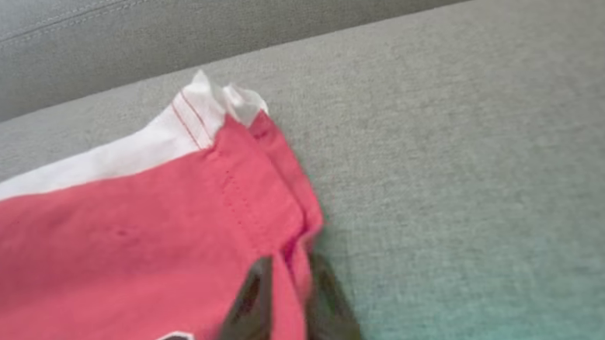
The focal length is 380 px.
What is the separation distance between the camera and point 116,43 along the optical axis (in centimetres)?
33.6

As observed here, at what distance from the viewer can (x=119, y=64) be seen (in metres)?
0.343

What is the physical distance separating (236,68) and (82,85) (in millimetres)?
242

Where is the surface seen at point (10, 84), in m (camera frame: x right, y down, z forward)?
(-0.274, -0.081, 0.360)

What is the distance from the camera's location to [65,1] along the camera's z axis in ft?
1.104

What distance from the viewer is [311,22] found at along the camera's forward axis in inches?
12.57

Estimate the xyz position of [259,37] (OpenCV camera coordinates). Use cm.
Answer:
(-3.5, -10.4, 32.6)

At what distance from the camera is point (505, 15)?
0.160 m

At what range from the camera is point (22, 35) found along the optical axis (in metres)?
0.342

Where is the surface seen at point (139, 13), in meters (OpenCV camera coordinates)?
(-0.131, -0.124, 0.325)

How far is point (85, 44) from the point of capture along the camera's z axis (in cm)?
33.8

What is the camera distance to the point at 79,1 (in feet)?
1.091

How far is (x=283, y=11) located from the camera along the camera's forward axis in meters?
0.317
